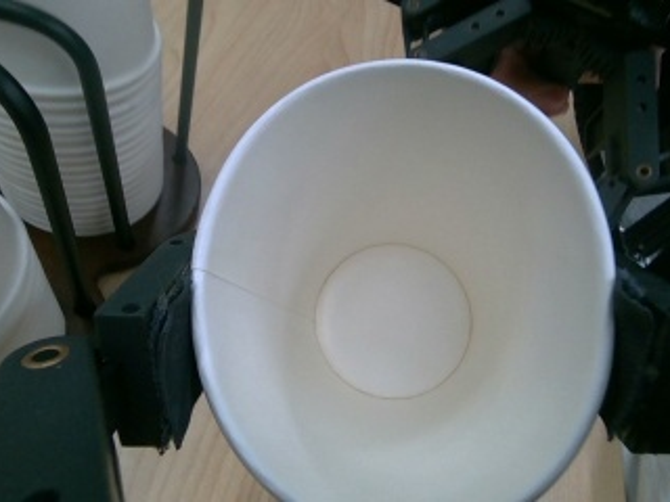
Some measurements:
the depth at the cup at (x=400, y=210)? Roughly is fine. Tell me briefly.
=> About 0.12 m.
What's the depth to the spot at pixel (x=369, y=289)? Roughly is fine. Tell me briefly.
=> Maybe 0.13 m.
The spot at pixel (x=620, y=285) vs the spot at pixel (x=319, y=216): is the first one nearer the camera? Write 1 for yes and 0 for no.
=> 1
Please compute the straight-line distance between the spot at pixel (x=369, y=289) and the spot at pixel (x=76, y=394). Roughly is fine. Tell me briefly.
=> About 0.08 m.
